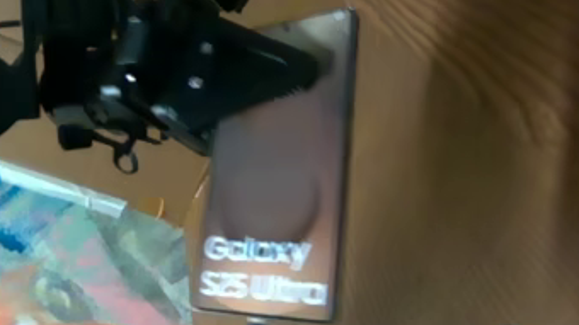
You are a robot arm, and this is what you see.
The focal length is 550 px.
camera range to the point at x=96, y=291 - 39.6 in.
camera range to the point at x=508, y=245 - 13.3 in.
camera range to the point at x=515, y=242 - 13.3 in.
camera range to the point at x=252, y=215 - 10.9 in.
camera range to the point at x=31, y=293 - 38.6 in.
camera range to the point at x=201, y=267 - 11.0 in.
